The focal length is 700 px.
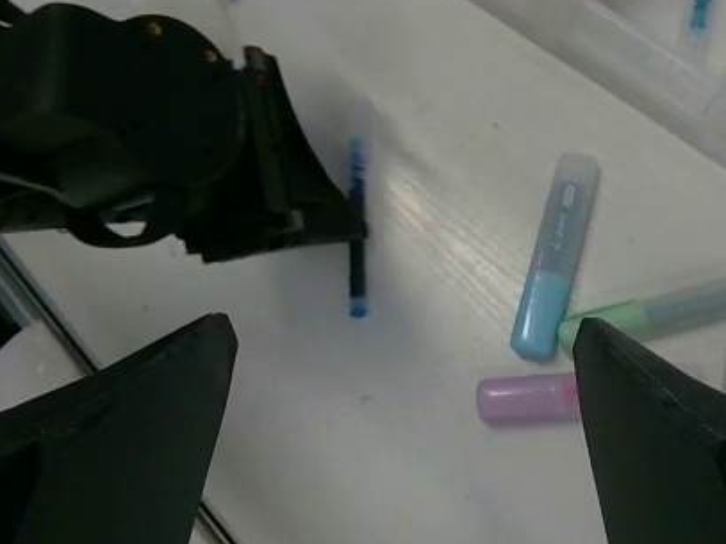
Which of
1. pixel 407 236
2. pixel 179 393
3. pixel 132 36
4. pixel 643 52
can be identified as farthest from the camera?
pixel 407 236

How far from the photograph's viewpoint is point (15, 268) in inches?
20.08

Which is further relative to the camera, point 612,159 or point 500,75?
point 500,75

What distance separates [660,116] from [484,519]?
24.4cm

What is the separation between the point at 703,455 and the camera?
7.8 cm

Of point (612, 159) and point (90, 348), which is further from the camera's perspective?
point (90, 348)

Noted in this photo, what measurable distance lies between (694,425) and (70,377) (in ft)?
1.469

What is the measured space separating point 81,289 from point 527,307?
0.977 ft

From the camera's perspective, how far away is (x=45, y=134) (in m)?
0.228

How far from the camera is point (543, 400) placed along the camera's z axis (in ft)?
1.192

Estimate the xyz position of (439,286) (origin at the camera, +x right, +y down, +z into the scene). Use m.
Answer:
(0.045, 0.008, 0.407)

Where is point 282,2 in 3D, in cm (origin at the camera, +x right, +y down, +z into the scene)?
(-5.5, -18.7, 48.3)

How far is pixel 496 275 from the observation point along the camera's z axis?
1.305ft

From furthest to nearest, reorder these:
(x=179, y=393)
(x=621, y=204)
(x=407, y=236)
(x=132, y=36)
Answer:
(x=407, y=236), (x=621, y=204), (x=132, y=36), (x=179, y=393)

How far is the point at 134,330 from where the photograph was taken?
46.7 cm

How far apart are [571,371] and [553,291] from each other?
0.147ft

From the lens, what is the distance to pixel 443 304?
1.327 ft

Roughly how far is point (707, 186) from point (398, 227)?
0.584ft

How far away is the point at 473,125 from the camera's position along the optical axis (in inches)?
16.59

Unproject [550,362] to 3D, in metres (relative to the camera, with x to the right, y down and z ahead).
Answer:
(0.103, 0.050, 0.377)

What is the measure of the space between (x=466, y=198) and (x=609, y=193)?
0.271 feet

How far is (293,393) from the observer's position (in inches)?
16.64

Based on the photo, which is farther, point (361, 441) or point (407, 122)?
point (407, 122)
